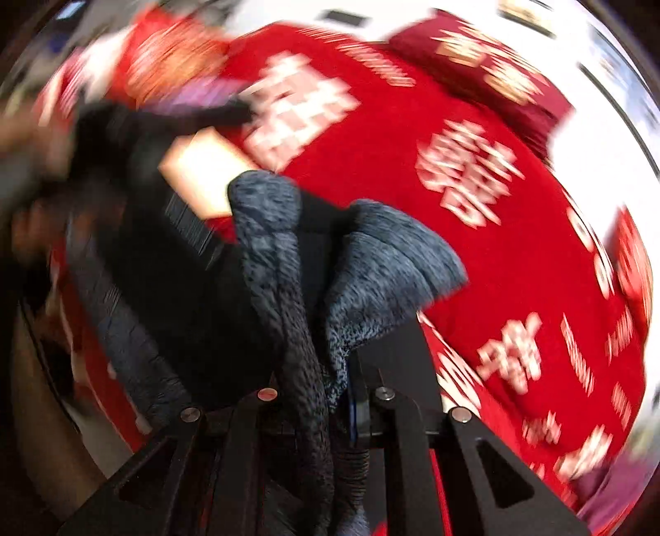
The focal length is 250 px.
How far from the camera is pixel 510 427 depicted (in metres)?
0.42

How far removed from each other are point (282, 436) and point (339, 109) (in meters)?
0.66

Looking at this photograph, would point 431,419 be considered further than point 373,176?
No

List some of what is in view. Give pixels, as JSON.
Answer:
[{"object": "pants", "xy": [288, 264]}, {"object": "purple cloth", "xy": [206, 88]}]

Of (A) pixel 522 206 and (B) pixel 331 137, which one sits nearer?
(A) pixel 522 206

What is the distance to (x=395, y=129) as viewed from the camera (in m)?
0.50

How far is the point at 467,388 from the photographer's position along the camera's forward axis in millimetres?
420

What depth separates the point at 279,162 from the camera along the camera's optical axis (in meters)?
0.57

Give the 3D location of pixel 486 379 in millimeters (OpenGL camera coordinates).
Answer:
(380, -235, -484)

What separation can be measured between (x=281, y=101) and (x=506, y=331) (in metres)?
0.79

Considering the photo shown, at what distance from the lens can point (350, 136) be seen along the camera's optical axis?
0.53 metres

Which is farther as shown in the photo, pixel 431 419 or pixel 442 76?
pixel 442 76

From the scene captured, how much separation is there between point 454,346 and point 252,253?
0.57 m

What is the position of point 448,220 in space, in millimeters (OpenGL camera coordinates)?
(257, 127, -484)

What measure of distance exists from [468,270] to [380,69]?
55.5 centimetres

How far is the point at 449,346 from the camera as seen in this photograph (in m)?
0.53

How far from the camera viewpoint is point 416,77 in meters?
0.48

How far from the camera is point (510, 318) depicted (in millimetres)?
448
